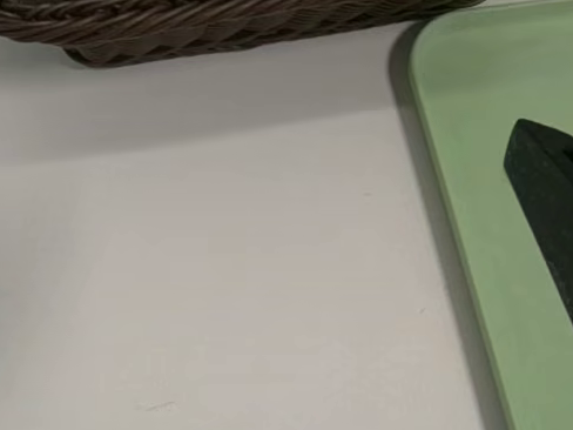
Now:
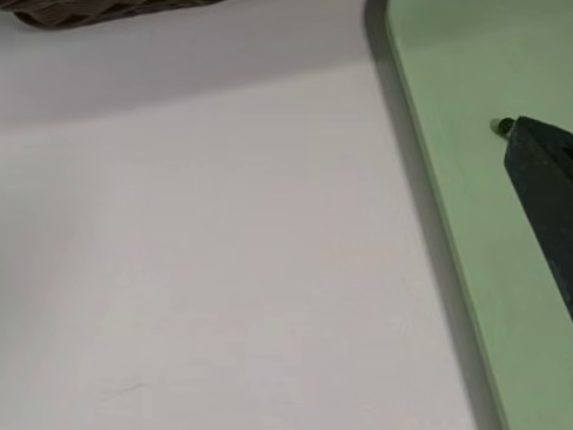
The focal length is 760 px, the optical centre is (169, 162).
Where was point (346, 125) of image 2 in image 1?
[371, 165]
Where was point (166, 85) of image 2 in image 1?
[202, 122]
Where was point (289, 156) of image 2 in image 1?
[316, 192]
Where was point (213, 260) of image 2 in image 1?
[243, 286]
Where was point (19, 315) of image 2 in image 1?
[59, 331]
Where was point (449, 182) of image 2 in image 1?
[466, 221]
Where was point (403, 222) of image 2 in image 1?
[423, 257]
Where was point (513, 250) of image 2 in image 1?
[527, 287]
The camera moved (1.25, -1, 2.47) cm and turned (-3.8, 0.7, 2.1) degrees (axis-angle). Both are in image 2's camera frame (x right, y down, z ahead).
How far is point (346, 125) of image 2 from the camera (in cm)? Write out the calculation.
In image 1: (371, 165)
Lens distortion: small
Without the rotation = (371, 165) rotated by (3.8, -0.7, -2.1) degrees = (361, 107)
Disparity in y = 107 − 125 = -18 px
Pixels from centre = 107 − 162 = -55 px
Depth = (focal length × move down − pixels from centre × move ahead) ÷ disparity = (760 × (-1) − (-55) × 2.47) ÷ (-18) = (-760 − (-135.85)) ÷ (-18) = -624.15 ÷ (-18) = 34.7 cm
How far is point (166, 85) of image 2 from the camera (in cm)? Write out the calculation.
In image 1: (202, 122)
Lens distortion: small
Without the rotation = (202, 122) rotated by (3.8, -0.7, -2.1) degrees = (190, 70)
Disparity in x = 190 − 166 = 24 px
Pixels from centre = 190 − 169 = 21 px
Depth = (focal length × move right − pixels from centre × move ahead) ÷ disparity = (760 × 1.25 − 21 × 2.47) ÷ 24 = (950 − 51.87) ÷ 24 = 898.13 ÷ 24 = 37.4 cm
